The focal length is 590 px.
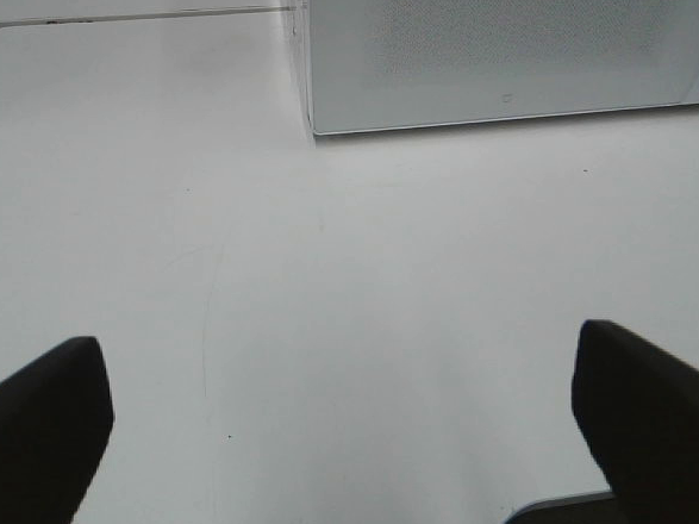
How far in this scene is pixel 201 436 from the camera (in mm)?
368

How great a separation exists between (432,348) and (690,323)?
18.5cm

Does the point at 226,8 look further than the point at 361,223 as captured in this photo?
Yes

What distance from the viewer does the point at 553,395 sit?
0.39 metres

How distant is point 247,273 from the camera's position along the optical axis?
0.44m

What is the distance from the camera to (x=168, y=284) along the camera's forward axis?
0.44 metres

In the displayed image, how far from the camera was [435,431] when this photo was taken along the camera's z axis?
0.37 metres

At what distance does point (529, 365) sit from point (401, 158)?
0.21 m

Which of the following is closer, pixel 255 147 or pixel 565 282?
pixel 565 282

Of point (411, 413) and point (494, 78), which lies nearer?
point (411, 413)

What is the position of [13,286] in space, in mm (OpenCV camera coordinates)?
(-245, 18, 432)

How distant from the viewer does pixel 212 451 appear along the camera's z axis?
36.3cm

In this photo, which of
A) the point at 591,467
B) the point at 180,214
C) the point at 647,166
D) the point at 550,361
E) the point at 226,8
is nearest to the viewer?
the point at 591,467

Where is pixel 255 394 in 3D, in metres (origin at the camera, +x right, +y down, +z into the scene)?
(-0.061, 0.086, 0.385)

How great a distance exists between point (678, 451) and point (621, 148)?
1.661 feet

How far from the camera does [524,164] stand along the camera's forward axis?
523 millimetres

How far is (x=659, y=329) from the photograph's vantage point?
0.42 meters

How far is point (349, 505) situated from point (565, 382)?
16.2 cm

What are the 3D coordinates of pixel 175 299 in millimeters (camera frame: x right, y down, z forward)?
(-126, 27, 429)

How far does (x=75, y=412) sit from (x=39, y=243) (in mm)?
401

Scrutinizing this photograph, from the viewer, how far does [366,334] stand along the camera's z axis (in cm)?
41.4

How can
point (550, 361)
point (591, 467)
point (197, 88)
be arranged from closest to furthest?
point (591, 467), point (550, 361), point (197, 88)
